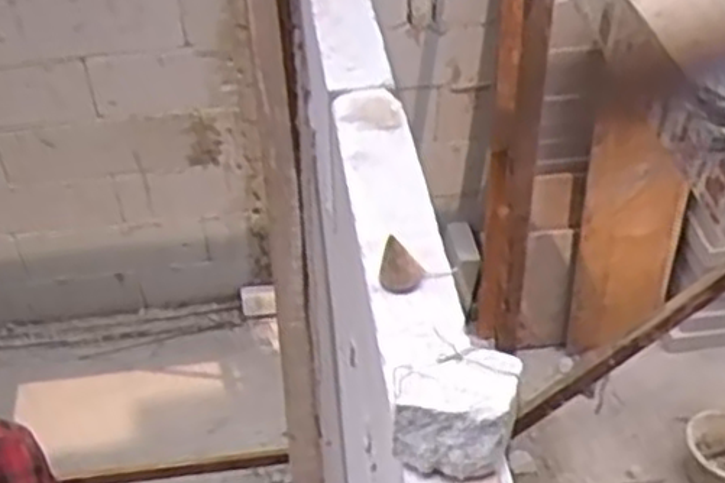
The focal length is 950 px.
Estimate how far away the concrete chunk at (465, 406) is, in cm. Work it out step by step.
Edges: (464, 348), (463, 481)
Actual size ≈ 9.3 cm
Size in pixels = sqrt((464 - 463)^2 + (481 - 348)^2) = 133 px
Depth = focal length * actual size / size in pixels = 950 * 9.3 / 133 = 66.4 cm
